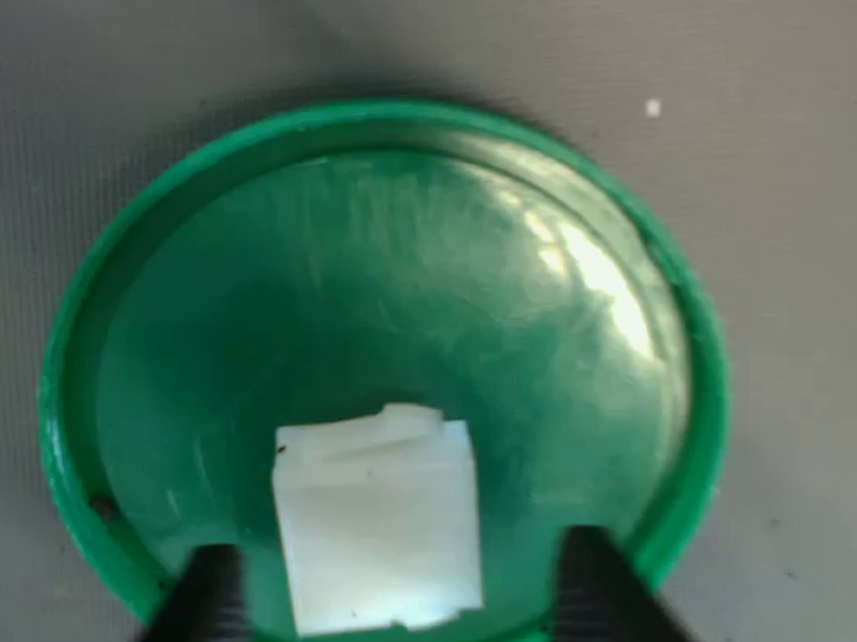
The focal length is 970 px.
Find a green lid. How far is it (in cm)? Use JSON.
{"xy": [384, 262], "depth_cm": 12.1}
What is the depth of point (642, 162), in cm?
11.8
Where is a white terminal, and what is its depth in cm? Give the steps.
Pixel: (381, 519)
Edges: (369, 414), (385, 628)
Span in pixels = √((385 − 369)² + (628 − 414)²) = 215 px
Physical span ≈ 2.9 cm
Depth = focal length × physical span ÷ span in pixels = 970 × 2.9 ÷ 215 = 13.1 cm
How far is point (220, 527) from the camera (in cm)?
13.7
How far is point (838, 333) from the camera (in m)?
0.127
